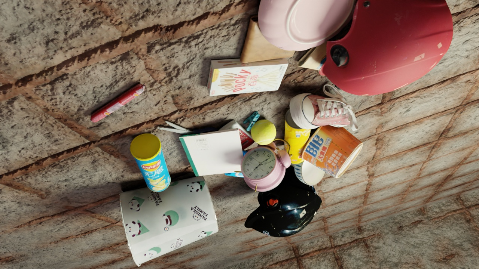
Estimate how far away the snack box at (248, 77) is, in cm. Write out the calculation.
Endpoints: (208, 78), (285, 73)
Physical size: about 15.7 cm
Apparent size = sqrt((285 - 208)^2 + (78 - 73)^2) = 77 px
Focal length: about 340 px
Distance = focal length * physical size / apparent size = 340 * 15.7 / 77 = 69.3 cm
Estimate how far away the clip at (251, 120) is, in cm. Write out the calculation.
Endpoints: (258, 112), (246, 129)
Physical size: about 5.4 cm
Apparent size = sqrt((258 - 246)^2 + (129 - 112)^2) = 21 px
Distance = focal length * physical size / apparent size = 340 * 5.4 / 21 = 87.4 cm
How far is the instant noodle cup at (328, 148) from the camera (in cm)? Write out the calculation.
Endpoints: (311, 136), (353, 161)
Physical size: about 13.8 cm
Apparent size = sqrt((353 - 311)^2 + (161 - 136)^2) = 49 px
Distance = focal length * physical size / apparent size = 340 * 13.8 / 49 = 95.8 cm
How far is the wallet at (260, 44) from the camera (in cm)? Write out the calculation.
Endpoints: (241, 51), (294, 51)
Physical size: about 9.8 cm
Apparent size = 294 - 241 = 53 px
Distance = focal length * physical size / apparent size = 340 * 9.8 / 53 = 62.9 cm
